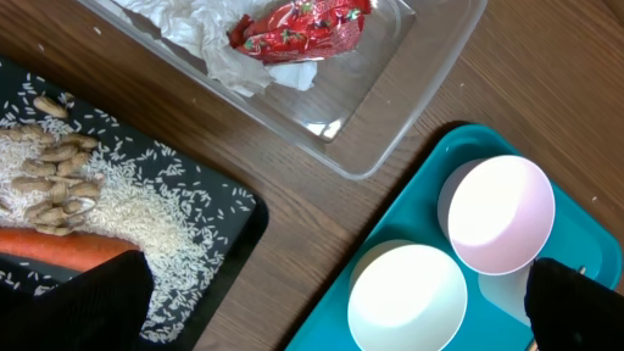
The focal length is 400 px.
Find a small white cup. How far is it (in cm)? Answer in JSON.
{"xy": [407, 283], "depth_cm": 40.8}
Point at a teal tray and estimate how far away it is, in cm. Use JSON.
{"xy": [580, 245], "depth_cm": 47.0}
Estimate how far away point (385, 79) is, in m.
0.39
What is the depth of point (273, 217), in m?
0.38
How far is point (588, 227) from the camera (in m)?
0.46
